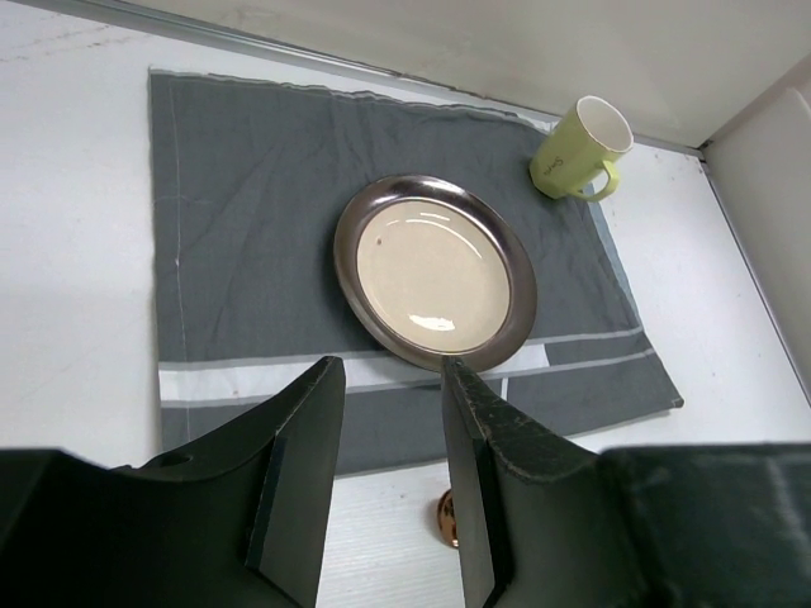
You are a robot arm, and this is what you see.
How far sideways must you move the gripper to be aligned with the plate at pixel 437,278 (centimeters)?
right: 3.6 cm
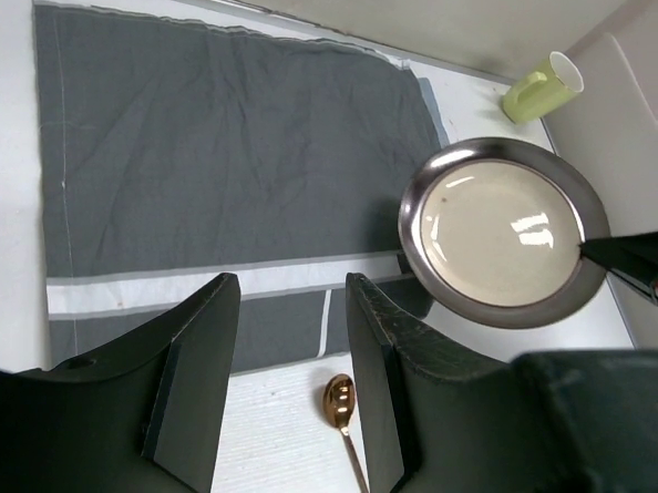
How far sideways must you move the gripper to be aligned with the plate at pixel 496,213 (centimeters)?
right: 22.4 cm
